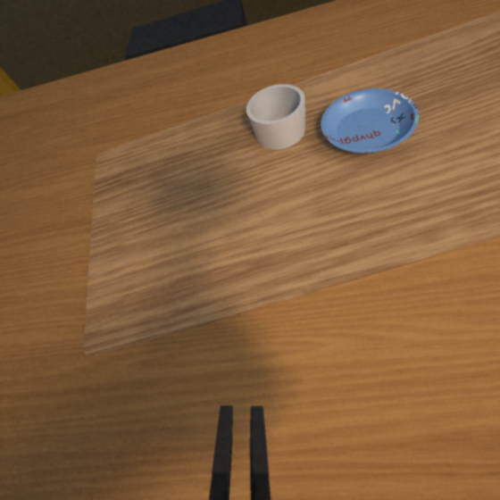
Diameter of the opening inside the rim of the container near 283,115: 4.5 centimeters
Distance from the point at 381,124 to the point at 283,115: 9.3 centimeters
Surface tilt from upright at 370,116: 90°
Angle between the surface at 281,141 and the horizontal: 84°
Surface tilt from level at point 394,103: 43°
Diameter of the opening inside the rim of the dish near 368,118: 7.3 centimeters
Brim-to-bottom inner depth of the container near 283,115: 3.0 centimeters
